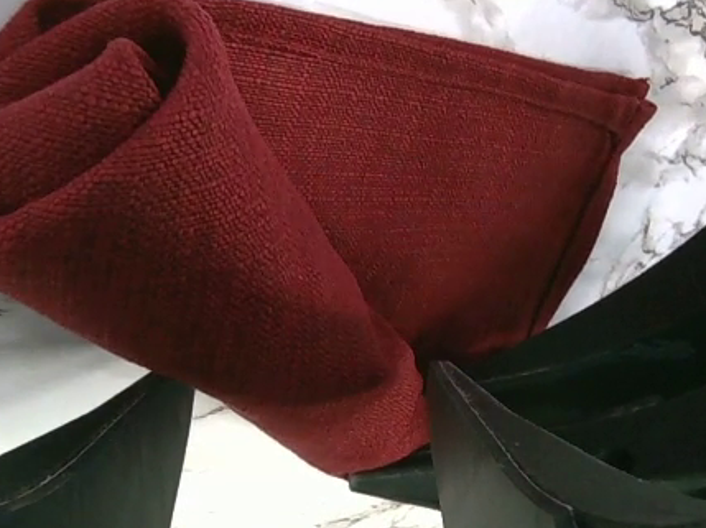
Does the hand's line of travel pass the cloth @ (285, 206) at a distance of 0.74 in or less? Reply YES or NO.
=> NO.
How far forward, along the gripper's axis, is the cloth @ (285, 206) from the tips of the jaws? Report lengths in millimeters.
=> 11 mm.
